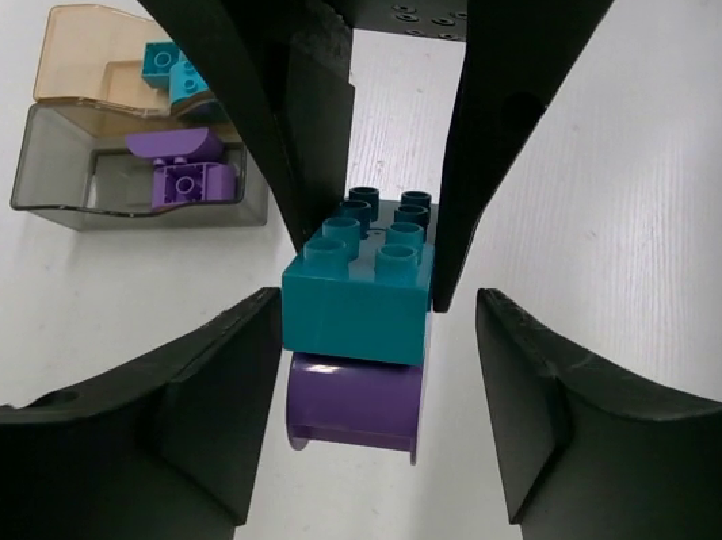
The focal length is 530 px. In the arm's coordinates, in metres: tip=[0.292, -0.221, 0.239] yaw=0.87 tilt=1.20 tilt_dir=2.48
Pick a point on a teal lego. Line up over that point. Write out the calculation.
Teal lego: at (355, 288)
Where the gripper would land: (375, 299)
Error right in the picture ≈ 0.001 m
Error up in the picture ≈ -0.004 m
Picture right, in the arm's axes = (cos(yaw), sin(yaw)) = (cos(0.87), sin(0.87)) = (0.645, 0.764)
Picture up, in the arm's axes = (-sin(yaw), cos(yaw)) = (-0.764, 0.645)
Move = error right * picture right + error up * picture up = 0.001 * (0.645, 0.764) + (-0.004) * (-0.764, 0.645) = (0.004, -0.002) m
Goal = tip + move = (0.292, -0.221) + (0.004, -0.002) = (0.296, -0.223) m
Distance to move = sqrt(0.004^2 + (-0.002)^2) = 0.004 m
Lined up already (within 0.02 m)? 0.004 < 0.02, so yes
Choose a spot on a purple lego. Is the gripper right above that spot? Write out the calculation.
Purple lego: at (343, 399)
Where the gripper would land: (375, 299)
Error right in the picture ≈ -0.004 m
Error up in the picture ≈ -0.027 m
Picture right, in the arm's axes = (cos(yaw), sin(yaw)) = (cos(0.87), sin(0.87)) = (0.645, 0.764)
Picture up, in the arm's axes = (-sin(yaw), cos(yaw)) = (-0.764, 0.645)
Move = error right * picture right + error up * picture up = -0.004 * (0.645, 0.764) + (-0.027) * (-0.764, 0.645) = (0.018, -0.020) m
Goal = tip + move = (0.292, -0.221) + (0.018, -0.020) = (0.310, -0.241) m
Distance to move = sqrt(0.018^2 + (-0.020)^2) = 0.027 m
Lined up (within 0.02 m)? 0.027 >= 0.02, so no
